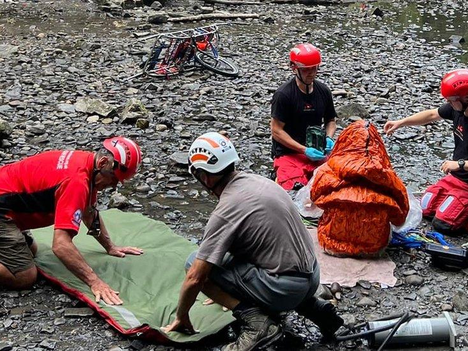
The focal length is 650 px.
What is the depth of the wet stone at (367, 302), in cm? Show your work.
Edges: (355, 303), (377, 303)
Real span ≈ 16.7 cm
Apparent span = 377 - 355 = 22 px
Distance from the camera = focal length · real span / apparent span = 650 · 16.7 / 22 = 493.4 cm
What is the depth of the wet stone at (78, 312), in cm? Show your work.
Edges: (63, 312), (94, 312)
Real span ≈ 23.0 cm
Apparent span = 94 - 63 = 31 px
Distance from the camera = focal length · real span / apparent span = 650 · 23.0 / 31 = 482.3 cm
